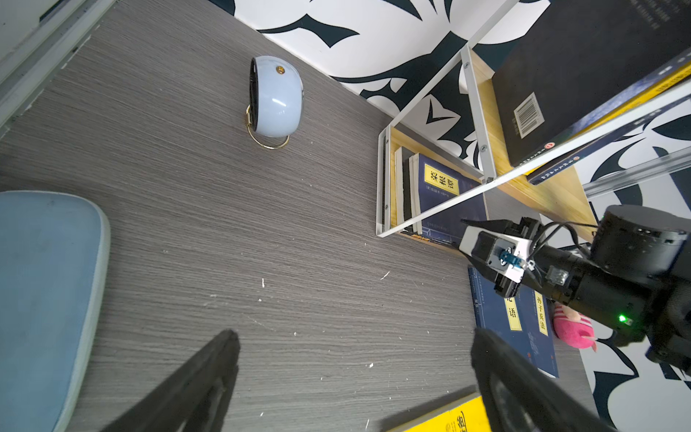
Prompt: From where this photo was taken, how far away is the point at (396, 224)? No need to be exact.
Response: Approx. 38cm.

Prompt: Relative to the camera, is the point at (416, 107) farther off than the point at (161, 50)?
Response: Yep.

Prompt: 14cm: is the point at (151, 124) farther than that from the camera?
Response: Yep.

